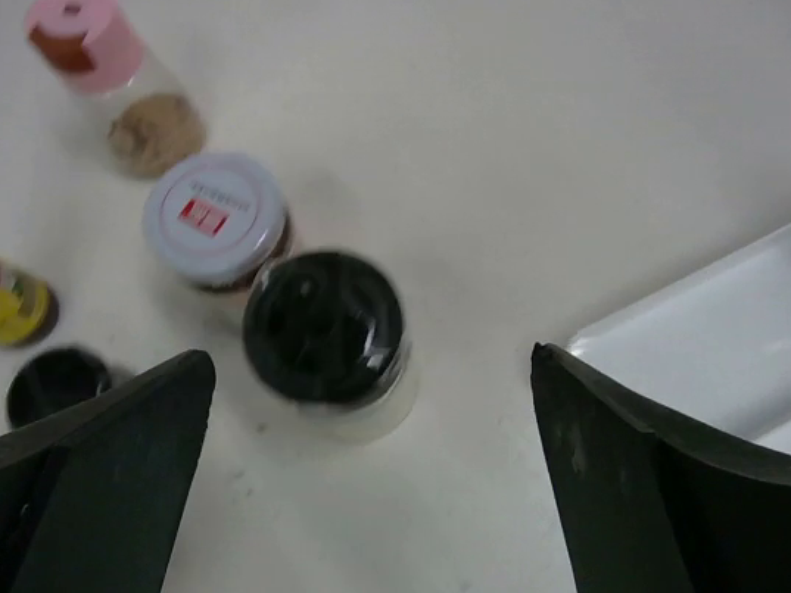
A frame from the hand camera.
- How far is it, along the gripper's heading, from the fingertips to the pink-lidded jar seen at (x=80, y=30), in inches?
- Roughly 7.7 inches
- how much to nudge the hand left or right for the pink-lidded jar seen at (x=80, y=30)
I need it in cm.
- 14.6 centimetres to the left
